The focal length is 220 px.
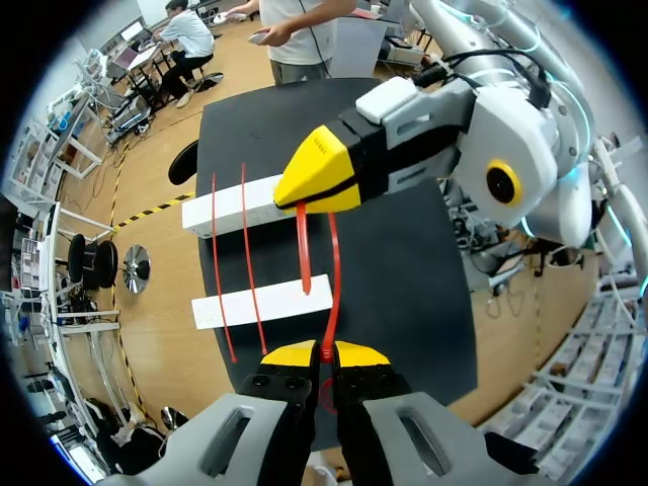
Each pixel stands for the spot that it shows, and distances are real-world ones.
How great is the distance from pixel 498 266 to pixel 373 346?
3.278ft

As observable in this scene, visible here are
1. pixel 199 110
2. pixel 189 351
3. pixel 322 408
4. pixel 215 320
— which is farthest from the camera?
pixel 199 110

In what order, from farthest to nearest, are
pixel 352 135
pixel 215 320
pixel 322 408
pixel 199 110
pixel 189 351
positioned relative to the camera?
pixel 199 110 > pixel 189 351 > pixel 322 408 > pixel 215 320 > pixel 352 135

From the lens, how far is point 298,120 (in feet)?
1.87

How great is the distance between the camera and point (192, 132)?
1.39 metres

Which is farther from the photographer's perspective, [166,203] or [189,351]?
[166,203]

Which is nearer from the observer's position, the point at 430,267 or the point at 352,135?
the point at 352,135

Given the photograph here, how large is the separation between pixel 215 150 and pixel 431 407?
70.9cm

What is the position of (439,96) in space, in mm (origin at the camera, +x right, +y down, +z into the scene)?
(58, -80, 79)

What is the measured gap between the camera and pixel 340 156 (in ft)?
0.31

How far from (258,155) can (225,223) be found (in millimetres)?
236

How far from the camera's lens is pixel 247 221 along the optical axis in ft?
1.51

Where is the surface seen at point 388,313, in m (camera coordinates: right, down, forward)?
(0.144, 0.153, 0.493)

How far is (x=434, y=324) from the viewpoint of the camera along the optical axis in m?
0.49

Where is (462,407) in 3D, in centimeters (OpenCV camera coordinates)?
(112.6, 132.9, 117.4)

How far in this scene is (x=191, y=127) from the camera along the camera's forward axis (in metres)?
1.40

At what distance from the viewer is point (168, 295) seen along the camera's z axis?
1.17m

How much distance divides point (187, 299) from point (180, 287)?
10.0cm

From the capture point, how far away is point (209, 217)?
389 millimetres

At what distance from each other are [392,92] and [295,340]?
0.49m

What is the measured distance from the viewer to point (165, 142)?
1.36m

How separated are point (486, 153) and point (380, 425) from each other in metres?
0.14

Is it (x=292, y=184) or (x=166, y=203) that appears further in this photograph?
(x=166, y=203)
